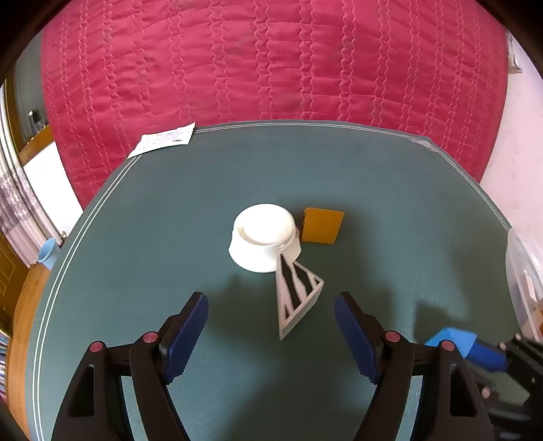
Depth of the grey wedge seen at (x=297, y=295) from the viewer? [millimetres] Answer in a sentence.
The grey wedge seen at (x=297, y=295) sits 123 mm from the camera.
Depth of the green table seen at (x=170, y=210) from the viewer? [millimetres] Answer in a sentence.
The green table seen at (x=170, y=210) sits 225 mm from the camera.
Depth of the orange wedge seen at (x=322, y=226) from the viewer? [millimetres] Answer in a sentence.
The orange wedge seen at (x=322, y=226) sits 170 mm from the camera.
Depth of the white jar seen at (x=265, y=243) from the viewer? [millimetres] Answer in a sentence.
The white jar seen at (x=265, y=243) sits 158 mm from the camera.
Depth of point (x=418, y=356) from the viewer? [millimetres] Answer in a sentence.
Point (x=418, y=356) sits 60 mm from the camera.
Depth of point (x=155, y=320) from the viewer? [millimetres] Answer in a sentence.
Point (x=155, y=320) sits 139 mm from the camera.
